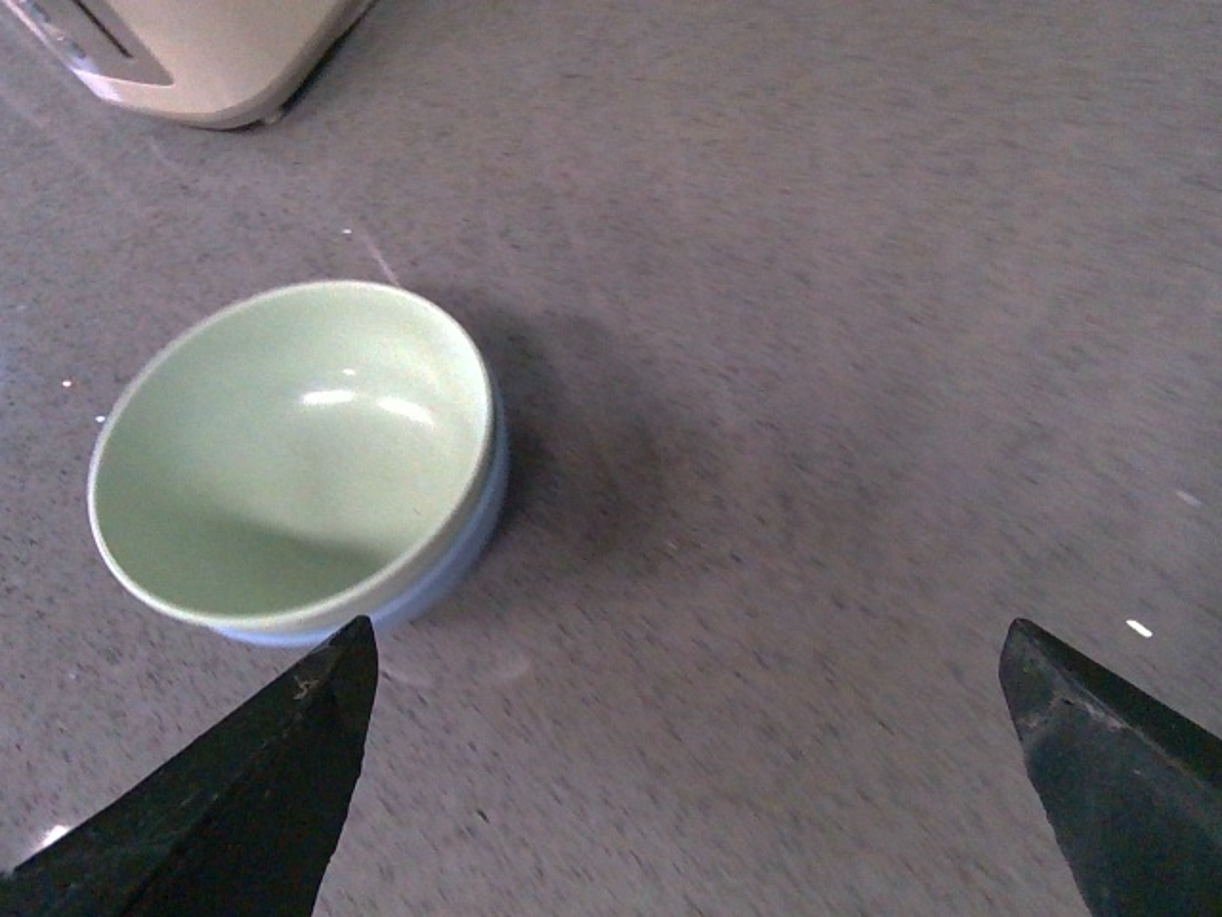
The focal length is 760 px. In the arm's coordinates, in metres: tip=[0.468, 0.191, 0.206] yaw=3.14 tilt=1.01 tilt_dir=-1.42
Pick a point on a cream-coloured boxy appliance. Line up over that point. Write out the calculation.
Cream-coloured boxy appliance: pixel (193, 62)
Going straight down, the gripper lands at: (754, 767)
Error right in the picture ≈ -0.258 m
Error up in the picture ≈ 0.336 m
Picture right, in the arm's axes = (cos(yaw), sin(yaw)) = (cos(3.14), sin(3.14)) = (-1.000, 0.002)
Picture up, in the arm's axes = (-sin(yaw), cos(yaw)) = (-0.002, -1.000)
Move = error right · picture right + error up · picture up = -0.258 · (-1.000, 0.002) + 0.336 · (-0.002, -1.000) = (0.257, -0.337) m
Goal = tip + move = (0.468, 0.191) + (0.257, -0.337) = (0.725, -0.146) m
Length of the move = √(0.257² + (-0.337)²) = 0.424 m
Lined up already (within 0.02 m)? 0.424 ≥ 0.02, so no
